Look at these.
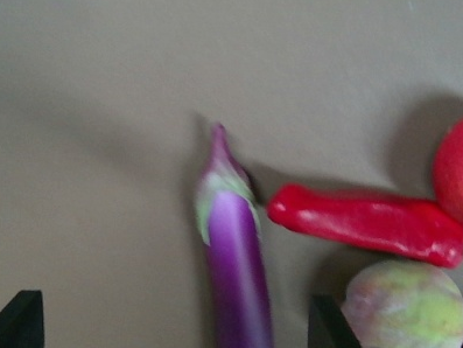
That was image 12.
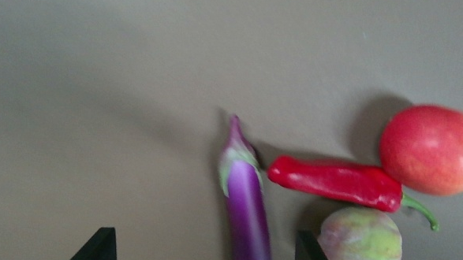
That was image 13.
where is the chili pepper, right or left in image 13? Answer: right
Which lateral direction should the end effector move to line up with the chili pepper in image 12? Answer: right
